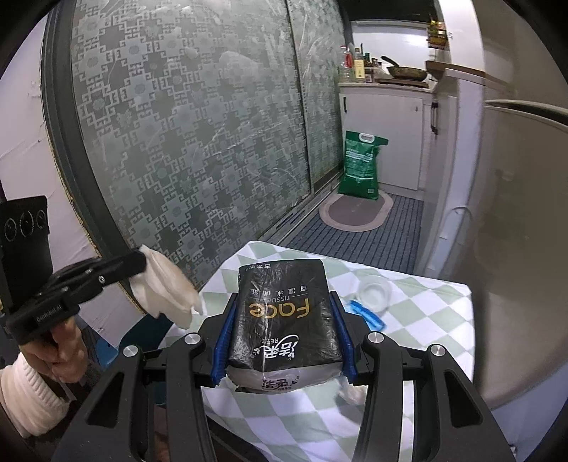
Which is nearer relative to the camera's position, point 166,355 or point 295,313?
point 166,355

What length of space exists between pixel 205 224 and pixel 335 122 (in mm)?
1141

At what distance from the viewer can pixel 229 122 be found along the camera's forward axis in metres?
0.608

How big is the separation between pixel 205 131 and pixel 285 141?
414 mm

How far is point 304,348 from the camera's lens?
0.083 m

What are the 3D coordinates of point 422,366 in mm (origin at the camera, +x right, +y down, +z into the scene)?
(54, 50, 62)

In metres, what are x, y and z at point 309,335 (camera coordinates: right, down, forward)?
(0.011, 0.042, 0.089)

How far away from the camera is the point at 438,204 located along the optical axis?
0.433 metres

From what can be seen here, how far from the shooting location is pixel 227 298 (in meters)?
0.242

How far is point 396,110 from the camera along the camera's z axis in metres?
0.994

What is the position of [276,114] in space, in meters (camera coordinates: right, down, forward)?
(-0.031, -0.499, 0.771)

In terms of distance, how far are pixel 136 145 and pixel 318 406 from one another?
585 mm

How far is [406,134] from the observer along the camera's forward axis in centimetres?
104.6

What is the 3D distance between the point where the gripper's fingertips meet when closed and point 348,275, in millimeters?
141

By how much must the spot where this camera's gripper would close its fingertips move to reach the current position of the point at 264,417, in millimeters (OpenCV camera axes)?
(-17, 110, 5)

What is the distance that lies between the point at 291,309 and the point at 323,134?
4.288 feet

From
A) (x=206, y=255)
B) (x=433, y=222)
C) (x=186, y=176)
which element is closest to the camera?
(x=433, y=222)

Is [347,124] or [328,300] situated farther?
[347,124]

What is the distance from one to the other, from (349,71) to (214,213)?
123.5 centimetres

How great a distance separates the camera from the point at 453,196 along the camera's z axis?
0.388 metres

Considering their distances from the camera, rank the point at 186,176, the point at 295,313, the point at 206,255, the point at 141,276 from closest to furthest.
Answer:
the point at 295,313 < the point at 141,276 < the point at 186,176 < the point at 206,255

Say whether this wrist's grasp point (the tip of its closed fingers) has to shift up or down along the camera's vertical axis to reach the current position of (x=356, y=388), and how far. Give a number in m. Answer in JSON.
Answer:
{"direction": "down", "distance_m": 0.090}

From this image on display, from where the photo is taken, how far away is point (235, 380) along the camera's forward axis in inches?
3.23

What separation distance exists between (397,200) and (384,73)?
961mm

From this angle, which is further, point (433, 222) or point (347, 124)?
point (347, 124)

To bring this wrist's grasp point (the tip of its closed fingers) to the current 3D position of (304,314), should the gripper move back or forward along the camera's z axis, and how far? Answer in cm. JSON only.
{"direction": "back", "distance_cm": 3.1}

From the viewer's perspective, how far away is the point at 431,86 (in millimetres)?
791
